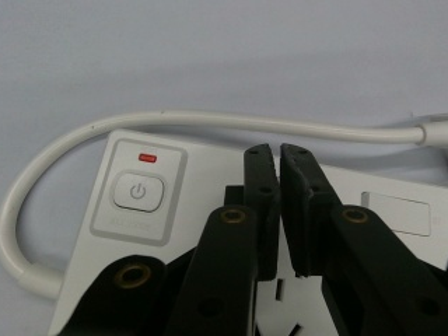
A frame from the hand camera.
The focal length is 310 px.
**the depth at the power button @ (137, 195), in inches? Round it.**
The depth is 4 in.

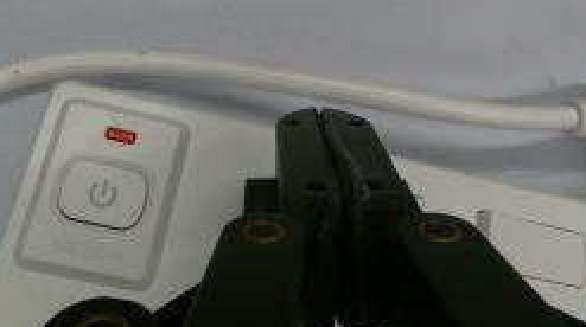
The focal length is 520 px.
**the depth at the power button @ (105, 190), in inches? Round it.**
The depth is 4 in.

